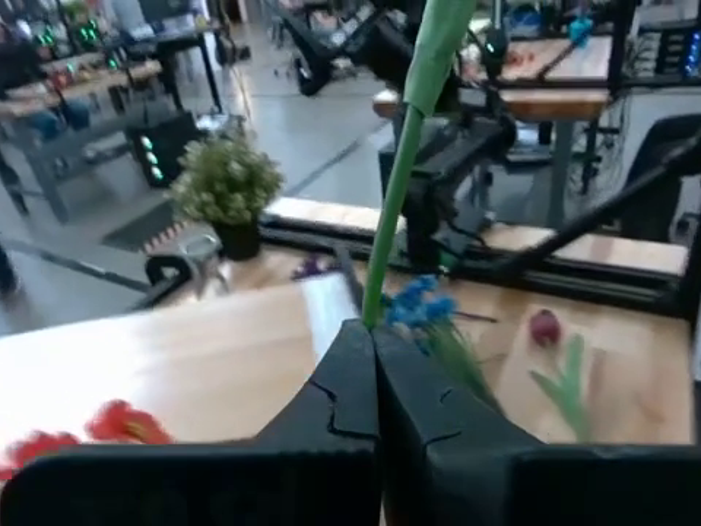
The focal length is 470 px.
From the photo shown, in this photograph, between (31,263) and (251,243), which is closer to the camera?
(251,243)

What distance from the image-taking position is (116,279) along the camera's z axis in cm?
254.2

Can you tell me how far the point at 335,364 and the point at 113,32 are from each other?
452.5 centimetres

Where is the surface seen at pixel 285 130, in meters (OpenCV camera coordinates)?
(-0.621, -1.251, 4.466)

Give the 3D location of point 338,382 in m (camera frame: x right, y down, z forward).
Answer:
(-0.002, 0.019, 0.075)

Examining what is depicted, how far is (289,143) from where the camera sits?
411.6cm

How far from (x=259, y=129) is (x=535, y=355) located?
441.9 cm

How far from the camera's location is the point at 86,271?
2.660 metres

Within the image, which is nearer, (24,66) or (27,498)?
(27,498)

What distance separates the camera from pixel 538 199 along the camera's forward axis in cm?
253.4

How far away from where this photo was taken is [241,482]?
0.035 m

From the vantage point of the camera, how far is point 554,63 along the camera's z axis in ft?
5.703

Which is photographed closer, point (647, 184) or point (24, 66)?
point (647, 184)

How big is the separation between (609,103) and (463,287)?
1099mm

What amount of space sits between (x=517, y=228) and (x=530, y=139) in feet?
7.581

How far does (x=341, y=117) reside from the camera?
4559 mm

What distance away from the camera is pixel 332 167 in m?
3.583
